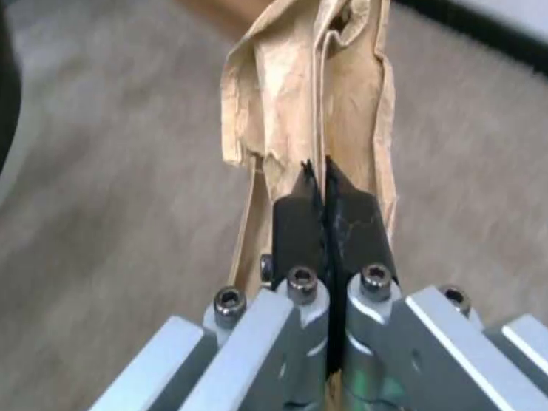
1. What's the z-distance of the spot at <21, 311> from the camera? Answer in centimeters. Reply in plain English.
Maybe 40.4 centimeters.
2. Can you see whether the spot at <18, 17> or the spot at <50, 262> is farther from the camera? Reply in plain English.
The spot at <18, 17> is the more distant one.
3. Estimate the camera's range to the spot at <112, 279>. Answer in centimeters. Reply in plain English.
Somewhere near 42.5 centimeters.
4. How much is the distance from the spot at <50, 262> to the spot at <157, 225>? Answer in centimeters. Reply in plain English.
12.5 centimeters
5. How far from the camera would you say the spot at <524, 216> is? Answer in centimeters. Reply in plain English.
I'd say 47.3 centimeters.
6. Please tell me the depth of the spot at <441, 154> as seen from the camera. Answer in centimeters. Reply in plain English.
53.3 centimeters from the camera.
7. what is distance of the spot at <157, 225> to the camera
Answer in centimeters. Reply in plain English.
I'd say 46.5 centimeters.
